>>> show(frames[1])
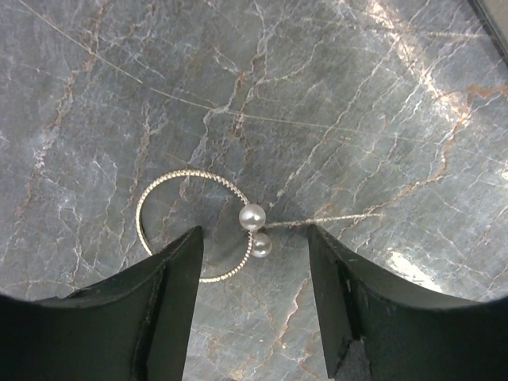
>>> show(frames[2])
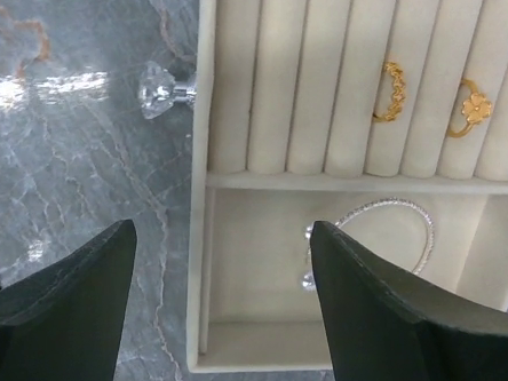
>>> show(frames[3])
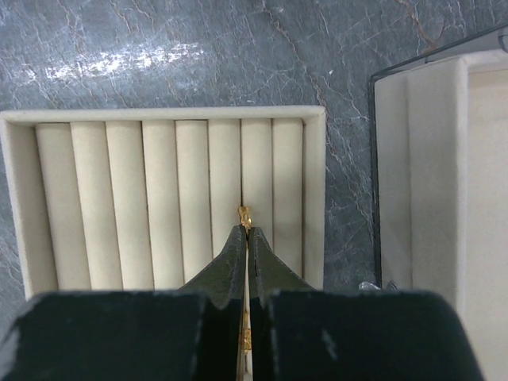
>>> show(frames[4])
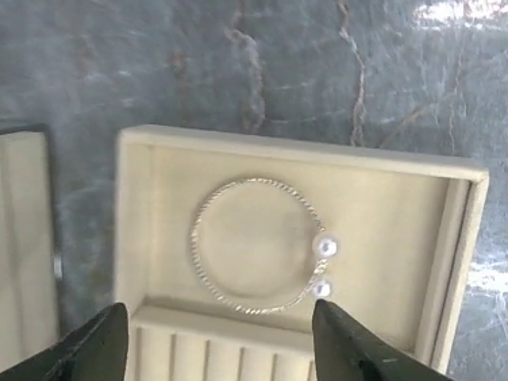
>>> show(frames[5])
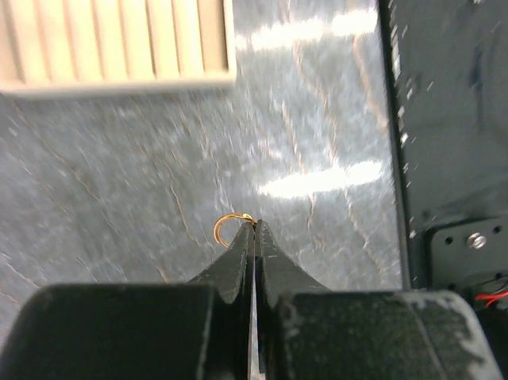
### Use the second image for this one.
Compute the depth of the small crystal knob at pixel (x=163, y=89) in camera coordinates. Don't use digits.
sixteen centimetres

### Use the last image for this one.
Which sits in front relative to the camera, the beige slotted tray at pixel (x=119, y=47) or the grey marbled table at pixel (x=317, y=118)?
the beige slotted tray

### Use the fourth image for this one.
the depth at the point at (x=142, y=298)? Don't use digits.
twenty-four centimetres

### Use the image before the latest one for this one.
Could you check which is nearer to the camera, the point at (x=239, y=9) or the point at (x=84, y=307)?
the point at (x=239, y=9)

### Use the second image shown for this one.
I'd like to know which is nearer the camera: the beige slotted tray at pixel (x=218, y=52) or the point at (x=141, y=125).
the beige slotted tray at pixel (x=218, y=52)

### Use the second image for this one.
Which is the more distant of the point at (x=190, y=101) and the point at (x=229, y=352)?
the point at (x=229, y=352)

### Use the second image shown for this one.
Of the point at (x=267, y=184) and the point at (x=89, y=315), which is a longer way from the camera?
the point at (x=267, y=184)

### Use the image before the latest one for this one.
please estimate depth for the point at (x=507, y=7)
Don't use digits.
twenty centimetres

